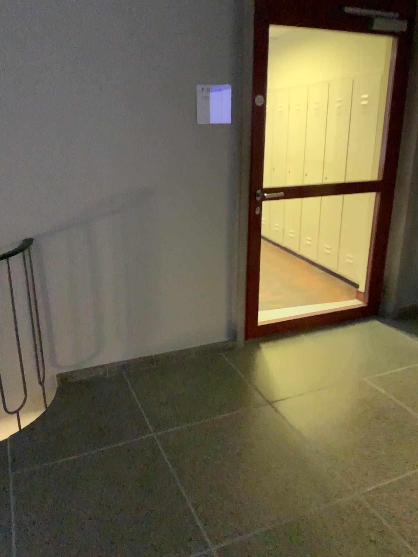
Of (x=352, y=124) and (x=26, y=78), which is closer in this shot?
(x=26, y=78)

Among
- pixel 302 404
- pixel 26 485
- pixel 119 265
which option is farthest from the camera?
pixel 119 265

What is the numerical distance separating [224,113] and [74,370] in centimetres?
180

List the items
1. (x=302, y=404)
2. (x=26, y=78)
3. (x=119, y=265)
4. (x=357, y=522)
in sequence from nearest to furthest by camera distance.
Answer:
(x=357, y=522) → (x=26, y=78) → (x=302, y=404) → (x=119, y=265)

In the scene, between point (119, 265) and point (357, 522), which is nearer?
point (357, 522)

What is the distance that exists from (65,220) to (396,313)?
261 centimetres

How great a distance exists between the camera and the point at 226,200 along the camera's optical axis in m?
2.91

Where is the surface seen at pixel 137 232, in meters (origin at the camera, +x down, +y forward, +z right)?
(-0.23, 2.72, -0.42)

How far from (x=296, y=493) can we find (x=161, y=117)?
6.62 feet

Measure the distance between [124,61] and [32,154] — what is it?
69cm

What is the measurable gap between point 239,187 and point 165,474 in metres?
1.69

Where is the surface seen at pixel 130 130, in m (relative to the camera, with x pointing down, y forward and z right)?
(-0.78, 2.54, -0.43)

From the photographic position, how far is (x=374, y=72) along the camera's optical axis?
3.85 meters

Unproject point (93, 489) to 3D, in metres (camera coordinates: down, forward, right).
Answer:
(0.93, 1.98, -0.49)

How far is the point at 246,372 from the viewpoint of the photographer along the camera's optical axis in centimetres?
292

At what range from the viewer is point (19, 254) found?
2477 mm

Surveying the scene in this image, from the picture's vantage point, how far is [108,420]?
8.01ft

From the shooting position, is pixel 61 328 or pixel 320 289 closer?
pixel 61 328

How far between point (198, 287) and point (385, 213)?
1569 mm

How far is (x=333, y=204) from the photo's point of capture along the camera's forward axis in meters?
4.61

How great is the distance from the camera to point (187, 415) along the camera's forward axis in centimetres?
248

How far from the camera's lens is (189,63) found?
101 inches

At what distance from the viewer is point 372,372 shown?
289cm
